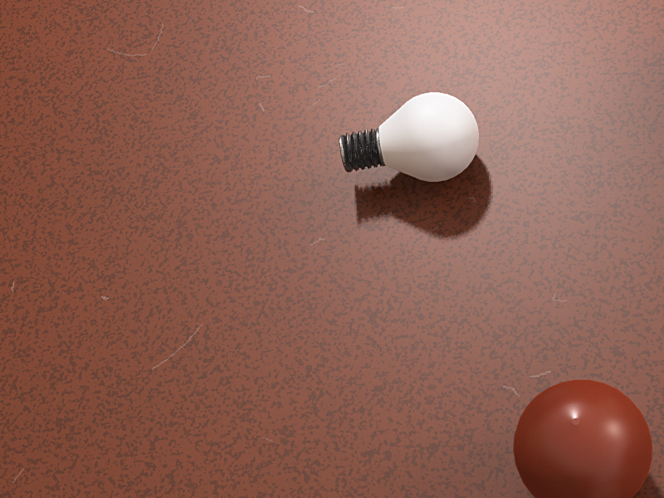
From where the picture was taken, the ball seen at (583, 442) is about 0.401 m away.
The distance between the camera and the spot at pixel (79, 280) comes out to 0.517 m.
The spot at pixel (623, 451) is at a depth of 0.402 m.
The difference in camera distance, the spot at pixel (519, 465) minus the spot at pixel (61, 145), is -0.135 m.
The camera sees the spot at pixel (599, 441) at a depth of 0.401 m.
